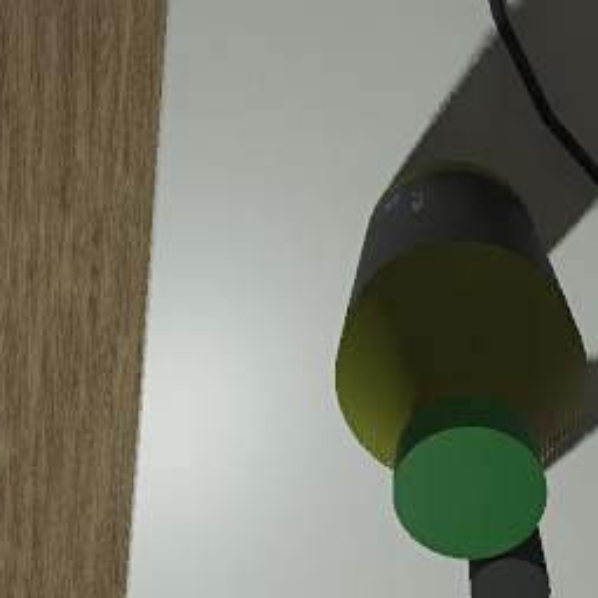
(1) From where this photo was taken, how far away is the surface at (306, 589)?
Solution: Approx. 37.9 cm.
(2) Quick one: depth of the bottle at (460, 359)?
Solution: Approx. 18.0 cm.
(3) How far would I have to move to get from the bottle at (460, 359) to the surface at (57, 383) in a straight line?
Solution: Approx. 107.3 cm.
